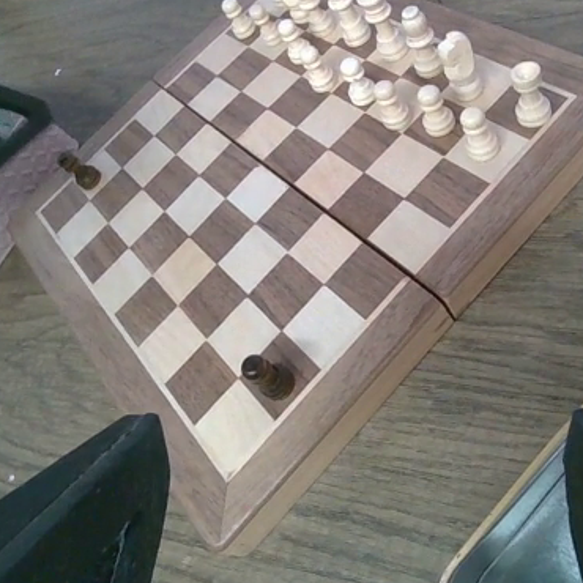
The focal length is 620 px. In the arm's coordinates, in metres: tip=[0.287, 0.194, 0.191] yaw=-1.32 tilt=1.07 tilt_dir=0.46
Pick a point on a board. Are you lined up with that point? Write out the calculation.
Board: pixel (446, 215)
Spot straight below the gripper: (532, 566)
Error right in the picture ≈ -0.014 m
Error up in the picture ≈ 0.146 m
Picture right, in the arm's axes = (cos(yaw), sin(yaw)) = (cos(-1.32), sin(-1.32)) = (0.248, -0.969)
Picture up, in the arm's axes = (-sin(yaw), cos(yaw)) = (0.969, 0.248)
Move = error right × picture right + error up × picture up = -0.014 × (0.248, -0.969) + 0.146 × (0.969, 0.248) = (0.138, 0.050) m
Target = tip + move = (0.287, 0.194) + (0.138, 0.050) = (0.425, 0.244) m
Length of the move = √(0.138² + 0.050²) = 0.147 m
Lined up (within 0.02 m)? 0.147 ≥ 0.02, so no
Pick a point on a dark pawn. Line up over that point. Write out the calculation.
Dark pawn: pixel (274, 380)
Spot straight below the gripper: (532, 566)
Error right in the picture ≈ -0.094 m
Error up in the picture ≈ 0.072 m
Picture right, in the arm's axes = (cos(yaw), sin(yaw)) = (cos(-1.32), sin(-1.32)) = (0.248, -0.969)
Picture up, in the arm's axes = (-sin(yaw), cos(yaw)) = (0.969, 0.248)
Move = error right × picture right + error up × picture up = -0.094 × (0.248, -0.969) + 0.072 × (0.969, 0.248) = (0.046, 0.109) m
Target = tip + move = (0.287, 0.194) + (0.046, 0.109) = (0.333, 0.303) m
Length of the move = √(0.046² + 0.109²) = 0.118 m
Lined up to begin with (within 0.02 m)? 0.118 ≥ 0.02, so no
